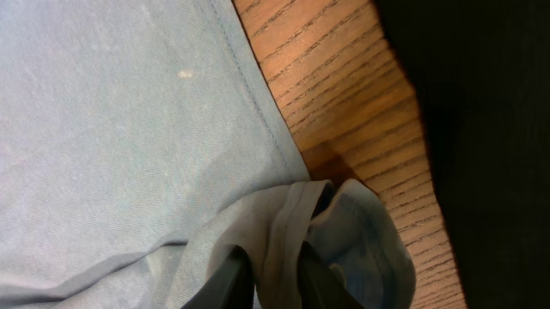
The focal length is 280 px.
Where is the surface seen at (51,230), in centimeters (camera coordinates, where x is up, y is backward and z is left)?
(-5.2, -18.7, 14.9)

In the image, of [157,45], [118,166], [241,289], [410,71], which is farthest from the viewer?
[118,166]

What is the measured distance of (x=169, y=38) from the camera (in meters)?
0.140

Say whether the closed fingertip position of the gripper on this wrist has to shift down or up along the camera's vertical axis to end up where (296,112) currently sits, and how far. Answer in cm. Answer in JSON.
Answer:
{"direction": "up", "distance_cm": 5.5}

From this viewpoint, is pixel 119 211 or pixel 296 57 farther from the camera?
pixel 119 211

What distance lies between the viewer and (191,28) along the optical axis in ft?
0.449

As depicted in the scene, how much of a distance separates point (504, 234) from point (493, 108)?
5.9cm

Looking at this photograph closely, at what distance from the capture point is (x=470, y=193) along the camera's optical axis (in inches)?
4.91

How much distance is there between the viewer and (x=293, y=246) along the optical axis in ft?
0.295

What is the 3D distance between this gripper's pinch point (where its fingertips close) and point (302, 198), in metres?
0.032

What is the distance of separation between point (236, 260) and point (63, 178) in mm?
157

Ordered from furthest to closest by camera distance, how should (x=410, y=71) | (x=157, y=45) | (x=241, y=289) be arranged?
1. (x=157, y=45)
2. (x=410, y=71)
3. (x=241, y=289)

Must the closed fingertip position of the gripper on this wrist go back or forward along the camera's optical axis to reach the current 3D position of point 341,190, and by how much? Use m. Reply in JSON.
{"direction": "forward", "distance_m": 0.037}

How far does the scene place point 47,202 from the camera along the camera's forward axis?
0.595 feet

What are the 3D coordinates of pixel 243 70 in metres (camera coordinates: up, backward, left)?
(0.041, -0.137, 0.014)

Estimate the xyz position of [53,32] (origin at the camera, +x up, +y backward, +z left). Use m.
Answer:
(0.066, -0.151, 0.120)

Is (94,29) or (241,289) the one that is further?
(94,29)

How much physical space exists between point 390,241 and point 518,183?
5.7 cm

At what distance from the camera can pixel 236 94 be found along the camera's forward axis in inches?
5.54

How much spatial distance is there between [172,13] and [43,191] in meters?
0.144

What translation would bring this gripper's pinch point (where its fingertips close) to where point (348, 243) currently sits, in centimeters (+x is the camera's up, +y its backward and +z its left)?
(-0.7, -3.5, -3.6)

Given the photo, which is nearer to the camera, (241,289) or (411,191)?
(241,289)

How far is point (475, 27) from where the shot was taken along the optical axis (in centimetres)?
10.2

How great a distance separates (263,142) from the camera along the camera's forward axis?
0.473ft

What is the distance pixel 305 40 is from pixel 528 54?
0.083 metres

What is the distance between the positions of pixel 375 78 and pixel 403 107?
18 millimetres

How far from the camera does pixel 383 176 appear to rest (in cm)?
13.7
